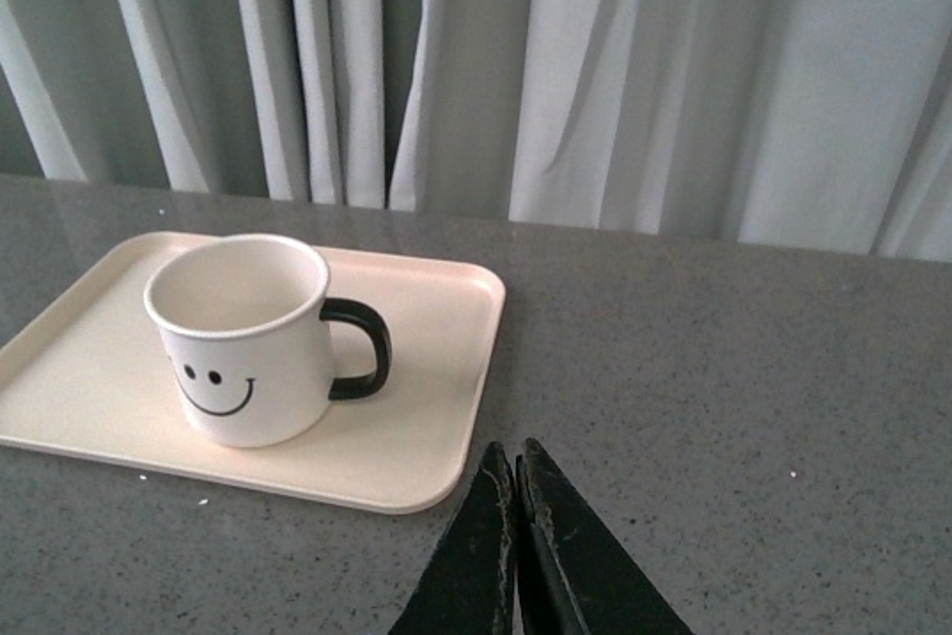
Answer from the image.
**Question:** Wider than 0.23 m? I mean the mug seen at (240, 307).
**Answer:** No.

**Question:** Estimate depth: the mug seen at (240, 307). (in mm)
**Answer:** Looks like 418 mm.

